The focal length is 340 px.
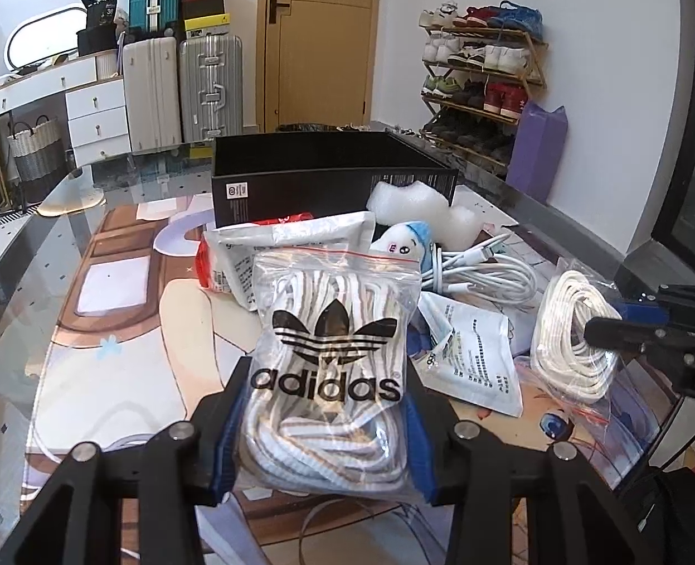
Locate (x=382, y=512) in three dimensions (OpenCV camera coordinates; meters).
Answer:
(0.016, 0.093, 0.117)

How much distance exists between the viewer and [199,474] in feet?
0.21

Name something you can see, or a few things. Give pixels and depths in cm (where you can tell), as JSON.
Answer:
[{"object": "cord bag", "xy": [573, 341]}, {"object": "open black box", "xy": [328, 179], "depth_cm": 20.4}, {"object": "white cable", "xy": [484, 279]}, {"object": "red-edged packet", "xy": [233, 256], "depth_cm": 16.5}, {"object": "white printed packet", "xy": [473, 357], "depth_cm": 18.1}, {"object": "blue cap", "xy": [423, 237], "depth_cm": 21.3}]

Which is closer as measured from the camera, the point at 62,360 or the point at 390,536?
the point at 390,536

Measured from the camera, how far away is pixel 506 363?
0.589 ft

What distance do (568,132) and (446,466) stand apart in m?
1.73

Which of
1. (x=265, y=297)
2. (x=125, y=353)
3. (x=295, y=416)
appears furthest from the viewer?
(x=125, y=353)

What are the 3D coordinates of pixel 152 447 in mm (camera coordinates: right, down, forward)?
(-46, 40, 65)

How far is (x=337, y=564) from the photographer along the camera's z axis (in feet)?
0.32

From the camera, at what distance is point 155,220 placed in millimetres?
291

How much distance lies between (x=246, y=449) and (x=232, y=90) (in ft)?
6.37

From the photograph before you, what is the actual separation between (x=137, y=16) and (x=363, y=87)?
179.7 cm

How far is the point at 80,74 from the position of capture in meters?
1.10

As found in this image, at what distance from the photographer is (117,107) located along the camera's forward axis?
1326 millimetres

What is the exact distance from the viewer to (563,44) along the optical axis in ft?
3.47

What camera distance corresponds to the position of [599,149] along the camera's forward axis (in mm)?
1131

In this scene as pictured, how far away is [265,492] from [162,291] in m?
0.15

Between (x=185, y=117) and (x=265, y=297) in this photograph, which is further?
(x=185, y=117)
